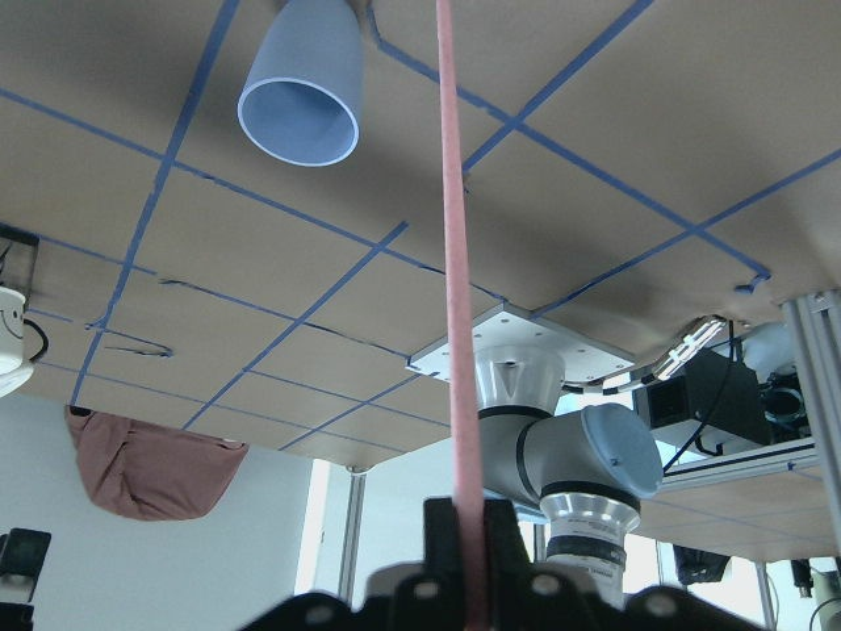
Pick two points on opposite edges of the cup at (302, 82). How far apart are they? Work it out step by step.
Physical span ≈ 7.6 cm
Edges: (246, 82), (363, 84)
Span in the image = √((363 − 246)² + (84 − 82)²) = 117 px
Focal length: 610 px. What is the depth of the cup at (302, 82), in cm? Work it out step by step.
Distance from the camera = focal length × physical span ÷ span in the image = 610 × 7.6 ÷ 117 = 39.6 cm
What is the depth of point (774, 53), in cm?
44.7
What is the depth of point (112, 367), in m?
1.106
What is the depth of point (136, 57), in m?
0.490
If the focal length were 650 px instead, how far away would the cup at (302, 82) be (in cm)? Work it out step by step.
Distance from the camera = focal length × physical span ÷ span in the image = 650 × 7.6 ÷ 117 = 42.2 cm
